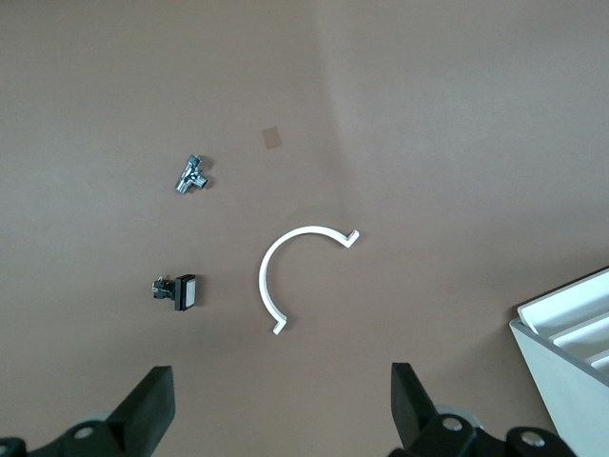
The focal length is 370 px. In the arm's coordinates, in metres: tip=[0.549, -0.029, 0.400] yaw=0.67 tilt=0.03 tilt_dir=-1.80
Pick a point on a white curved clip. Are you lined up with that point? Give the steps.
White curved clip: pixel (314, 228)
Where the gripper would land: (307, 244)
Offset right in the picture ≈ 0.011 m
Offset up in the picture ≈ 0.025 m
Picture right, in the arm's axes = (cos(yaw), sin(yaw)) = (cos(0.67), sin(0.67)) = (0.784, 0.621)
Picture up, in the arm's axes = (-sin(yaw), cos(yaw)) = (-0.621, 0.784)
Move = offset right · picture right + offset up · picture up = 0.011 · (0.784, 0.621) + 0.025 · (-0.621, 0.784) = (-0.007, 0.026) m
Goal = tip + move = (0.549, -0.029) + (-0.007, 0.026) = (0.542, -0.003) m
Length of the move = √((-0.007)² + 0.026²) = 0.027 m
Lined up (within 0.02 m)? 0.027 ≥ 0.02, so no
